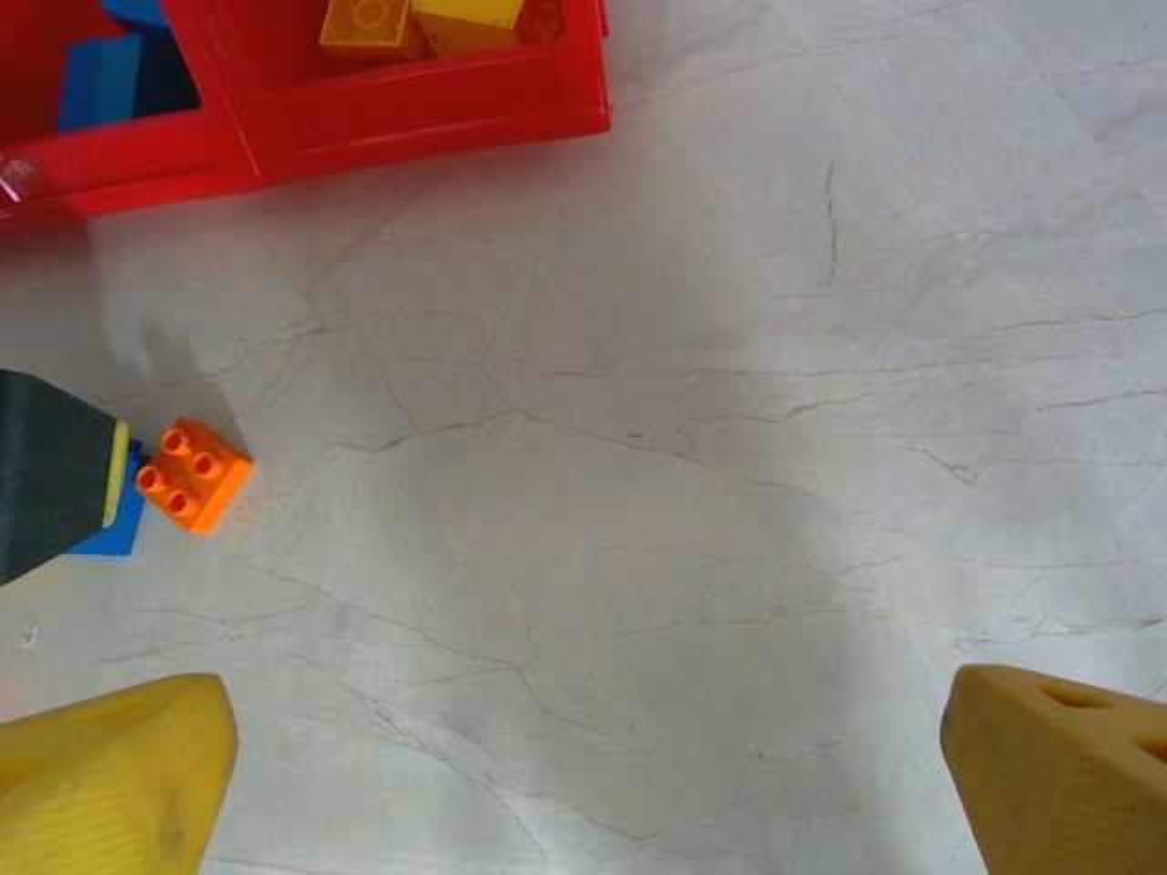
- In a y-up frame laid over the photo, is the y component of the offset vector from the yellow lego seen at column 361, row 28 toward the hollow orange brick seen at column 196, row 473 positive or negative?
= negative
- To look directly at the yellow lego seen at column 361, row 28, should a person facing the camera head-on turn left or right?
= right
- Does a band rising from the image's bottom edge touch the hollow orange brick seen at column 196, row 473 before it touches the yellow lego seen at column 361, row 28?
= yes
